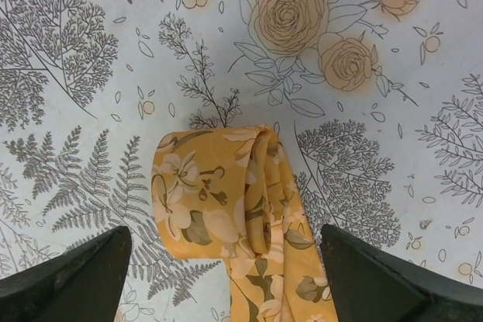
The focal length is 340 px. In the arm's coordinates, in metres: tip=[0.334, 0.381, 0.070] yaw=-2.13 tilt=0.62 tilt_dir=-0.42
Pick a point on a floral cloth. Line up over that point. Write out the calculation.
Floral cloth: pixel (226, 198)
Going straight down, the gripper lands at: (226, 223)
Gap right in the picture ≈ 0.000 m
Gap up in the picture ≈ 0.012 m
Picture right, in the arm's axes = (cos(yaw), sin(yaw)) = (cos(-2.13), sin(-2.13)) = (-0.531, -0.848)
Picture up, in the arm's axes = (-sin(yaw), cos(yaw)) = (0.848, -0.531)
Move = gap right · picture right + gap up · picture up = 0.000 · (-0.531, -0.848) + 0.012 · (0.848, -0.531) = (0.010, -0.006) m
Goal = tip + move = (0.334, 0.381) + (0.010, -0.006) = (0.344, 0.375) m
Distance to move = √(0.010² + (-0.006)²) = 0.012 m
Lined up to begin with (within 0.02 m)? 0.012 < 0.02, so yes
